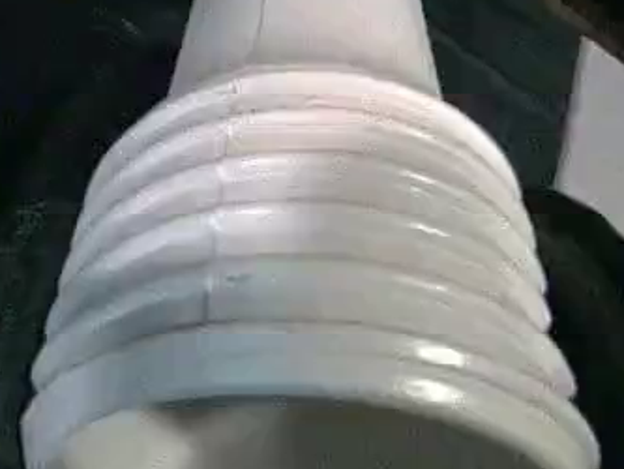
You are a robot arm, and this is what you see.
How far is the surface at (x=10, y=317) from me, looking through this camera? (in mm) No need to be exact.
70
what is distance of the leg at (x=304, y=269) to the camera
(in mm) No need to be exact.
62
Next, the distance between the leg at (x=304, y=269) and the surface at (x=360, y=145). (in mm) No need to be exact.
16
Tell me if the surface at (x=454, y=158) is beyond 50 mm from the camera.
Yes.
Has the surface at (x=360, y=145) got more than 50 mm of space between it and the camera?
Yes.
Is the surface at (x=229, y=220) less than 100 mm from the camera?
Yes.
